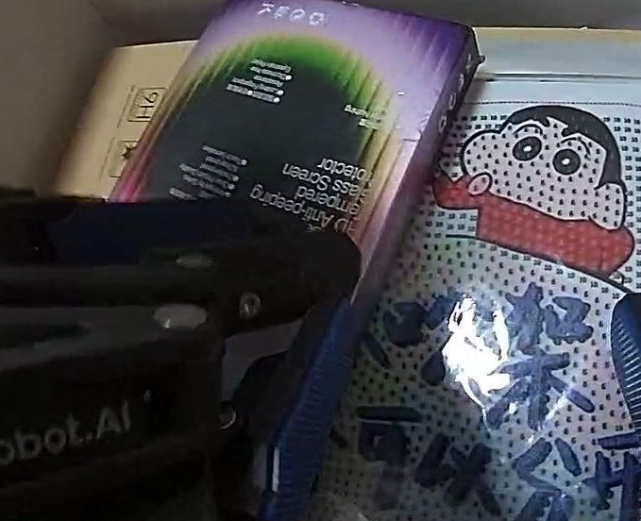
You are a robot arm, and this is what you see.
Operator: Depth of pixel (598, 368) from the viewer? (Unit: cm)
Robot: The camera is 14.4 centimetres from pixel (598, 368).
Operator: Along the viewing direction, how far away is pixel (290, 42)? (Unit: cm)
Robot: That's 19.3 centimetres.
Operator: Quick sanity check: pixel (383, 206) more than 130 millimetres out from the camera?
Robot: yes
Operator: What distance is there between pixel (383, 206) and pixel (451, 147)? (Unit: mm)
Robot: Roughly 34 millimetres.
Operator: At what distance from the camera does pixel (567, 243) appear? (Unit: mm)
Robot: The camera is 157 millimetres from pixel (567, 243).
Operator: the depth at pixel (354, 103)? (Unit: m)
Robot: 0.179 metres or so.
